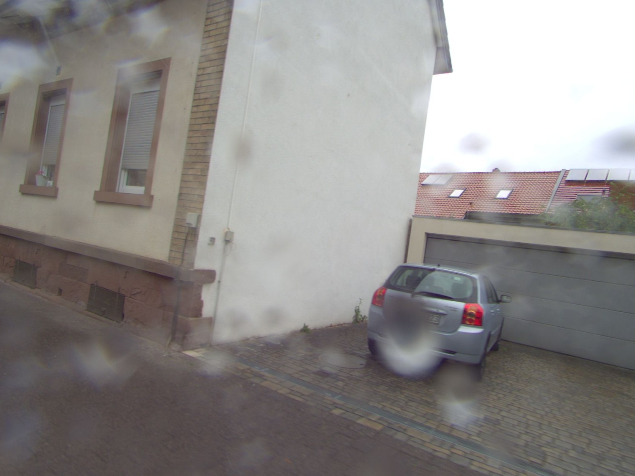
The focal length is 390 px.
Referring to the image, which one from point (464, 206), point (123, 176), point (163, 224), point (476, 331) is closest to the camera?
point (476, 331)

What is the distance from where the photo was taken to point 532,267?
8.52m

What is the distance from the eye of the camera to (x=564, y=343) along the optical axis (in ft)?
26.2

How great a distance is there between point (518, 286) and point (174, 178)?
24.6ft

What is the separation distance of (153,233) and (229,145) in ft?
5.27

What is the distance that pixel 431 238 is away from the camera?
392 inches

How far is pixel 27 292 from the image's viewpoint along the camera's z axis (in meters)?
7.25

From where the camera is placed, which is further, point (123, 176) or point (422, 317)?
point (123, 176)

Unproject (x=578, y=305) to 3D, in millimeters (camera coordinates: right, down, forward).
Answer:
(5521, 1377, 7923)

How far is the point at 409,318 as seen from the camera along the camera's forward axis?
204 inches

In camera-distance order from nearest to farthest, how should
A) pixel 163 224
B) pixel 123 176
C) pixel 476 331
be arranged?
pixel 476 331
pixel 163 224
pixel 123 176

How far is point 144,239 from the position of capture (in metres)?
5.60

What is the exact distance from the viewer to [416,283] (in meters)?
5.20

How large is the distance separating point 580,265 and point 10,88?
12781 mm

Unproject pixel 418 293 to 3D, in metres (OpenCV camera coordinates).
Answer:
(1.37, 0.72, 5.24)

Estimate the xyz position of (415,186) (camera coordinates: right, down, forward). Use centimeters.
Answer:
(263, -133, 1033)

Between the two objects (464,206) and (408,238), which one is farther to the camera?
(464,206)

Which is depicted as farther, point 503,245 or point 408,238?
point 408,238

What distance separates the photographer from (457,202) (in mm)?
30705

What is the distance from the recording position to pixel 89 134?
267 inches

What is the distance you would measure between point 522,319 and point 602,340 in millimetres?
1517

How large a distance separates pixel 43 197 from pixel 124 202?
2.75m

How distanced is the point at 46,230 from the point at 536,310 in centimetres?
987
